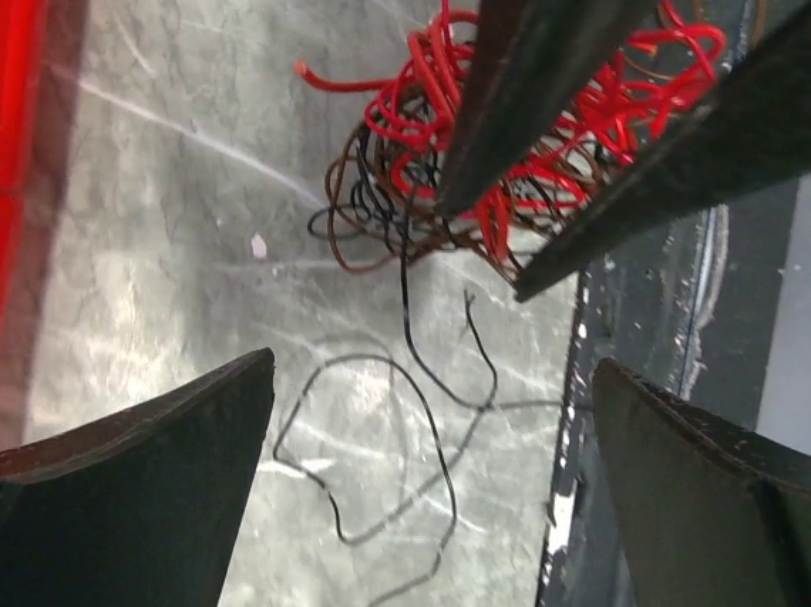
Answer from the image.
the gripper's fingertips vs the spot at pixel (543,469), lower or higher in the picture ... higher
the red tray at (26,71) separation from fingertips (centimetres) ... 13.0
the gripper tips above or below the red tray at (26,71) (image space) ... below
